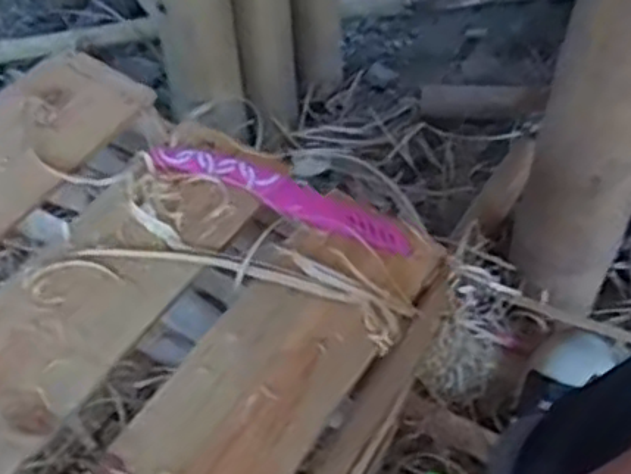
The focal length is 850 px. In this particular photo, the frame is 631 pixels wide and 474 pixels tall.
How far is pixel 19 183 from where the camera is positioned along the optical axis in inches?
22.74

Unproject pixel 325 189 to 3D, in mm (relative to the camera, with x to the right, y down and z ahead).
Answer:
(13, -60, 1076)

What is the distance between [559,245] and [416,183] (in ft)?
0.872

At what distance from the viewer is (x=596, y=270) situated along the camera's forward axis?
32.34 inches

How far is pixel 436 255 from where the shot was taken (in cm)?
56.6

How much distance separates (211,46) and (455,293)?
0.382 m

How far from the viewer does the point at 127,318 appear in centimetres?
51.9

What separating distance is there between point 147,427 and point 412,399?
1.234ft

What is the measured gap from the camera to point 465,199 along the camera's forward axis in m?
1.012

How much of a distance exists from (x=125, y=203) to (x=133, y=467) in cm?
18.0

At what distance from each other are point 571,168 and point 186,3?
1.401 ft

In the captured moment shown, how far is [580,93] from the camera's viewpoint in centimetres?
70.1

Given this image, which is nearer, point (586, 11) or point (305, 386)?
point (305, 386)

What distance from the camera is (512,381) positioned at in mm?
833

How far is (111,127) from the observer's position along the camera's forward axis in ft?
2.039

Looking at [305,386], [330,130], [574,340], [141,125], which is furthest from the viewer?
[330,130]

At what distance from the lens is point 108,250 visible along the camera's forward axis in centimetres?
54.3

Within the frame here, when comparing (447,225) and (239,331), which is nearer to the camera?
(239,331)

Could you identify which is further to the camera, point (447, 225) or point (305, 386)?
point (447, 225)

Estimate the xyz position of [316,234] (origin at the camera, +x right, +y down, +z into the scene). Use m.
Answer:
(0.001, -0.001, 0.562)

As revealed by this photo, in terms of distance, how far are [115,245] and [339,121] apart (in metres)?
0.642

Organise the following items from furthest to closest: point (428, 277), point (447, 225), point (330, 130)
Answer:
point (330, 130) → point (447, 225) → point (428, 277)

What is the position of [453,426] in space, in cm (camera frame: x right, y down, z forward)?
(13.3, 18.1, 81.9)
